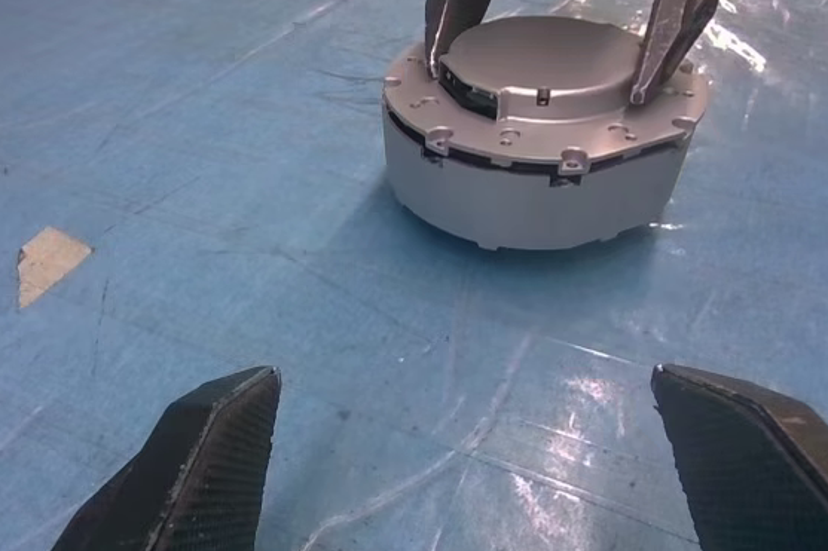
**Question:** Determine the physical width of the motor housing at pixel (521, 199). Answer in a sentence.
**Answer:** From the image, the width of the motor housing at pixel (521, 199) is estimated at 8.3 cm.

